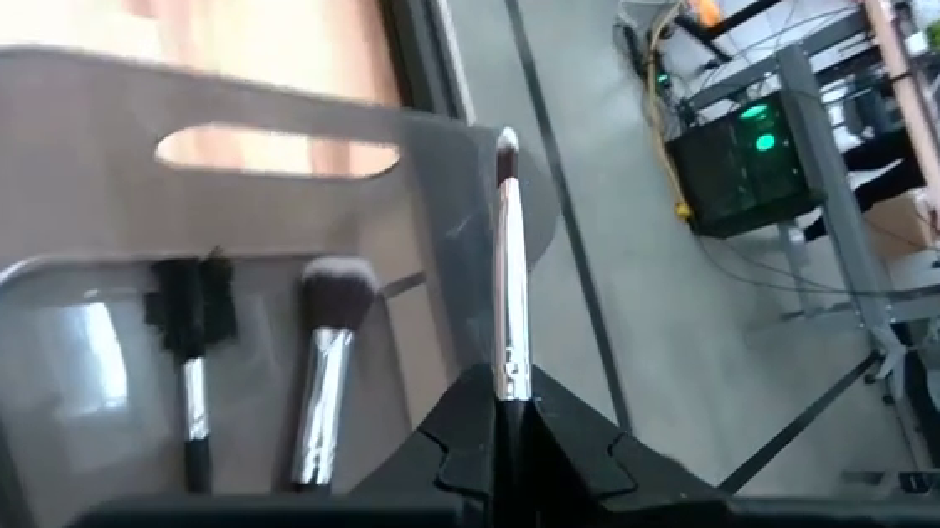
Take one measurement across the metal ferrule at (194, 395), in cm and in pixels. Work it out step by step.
Physical size ≈ 2.2 cm
Edges: (192, 359), (198, 438)
Size in the image = √((198 − 192)² + (438 − 359)²) = 79 px
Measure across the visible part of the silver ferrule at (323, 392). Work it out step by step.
Physical size ≈ 4.6 cm
Edges: (311, 483), (333, 329)
Size in the image = √((333 − 311)² + (483 − 329)²) = 156 px
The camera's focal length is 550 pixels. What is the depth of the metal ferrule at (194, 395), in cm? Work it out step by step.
Depth = focal length × physical size / size in the image = 550 × 2.2 / 79 = 15.3 cm
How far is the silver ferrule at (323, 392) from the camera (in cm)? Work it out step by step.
Depth = focal length × physical size / size in the image = 550 × 4.6 / 156 = 16.2 cm
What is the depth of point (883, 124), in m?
2.511
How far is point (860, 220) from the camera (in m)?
2.197
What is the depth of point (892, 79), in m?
2.062
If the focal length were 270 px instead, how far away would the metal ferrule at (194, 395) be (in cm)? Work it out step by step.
Depth = focal length × physical size / size in the image = 270 × 2.2 / 79 = 7.5 cm
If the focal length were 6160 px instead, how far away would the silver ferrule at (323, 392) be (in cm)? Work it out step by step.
Depth = focal length × physical size / size in the image = 6160 × 4.6 / 156 = 181.6 cm
